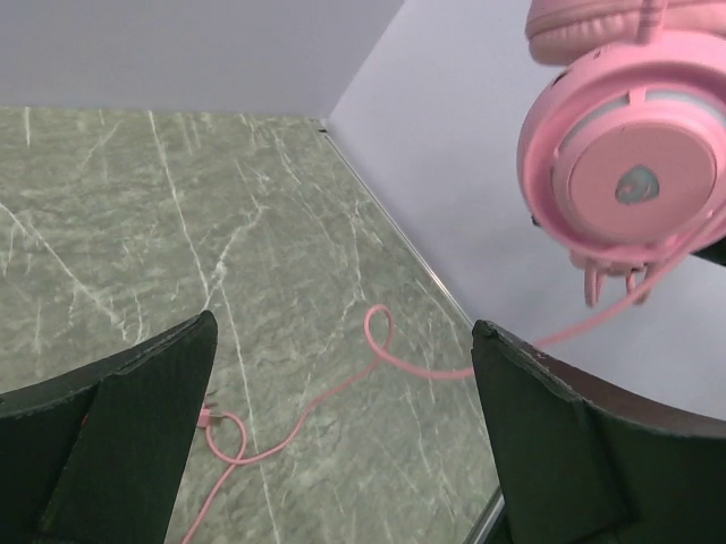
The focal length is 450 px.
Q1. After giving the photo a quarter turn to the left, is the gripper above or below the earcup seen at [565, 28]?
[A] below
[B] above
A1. A

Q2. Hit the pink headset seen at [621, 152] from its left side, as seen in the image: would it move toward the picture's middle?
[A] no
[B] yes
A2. A

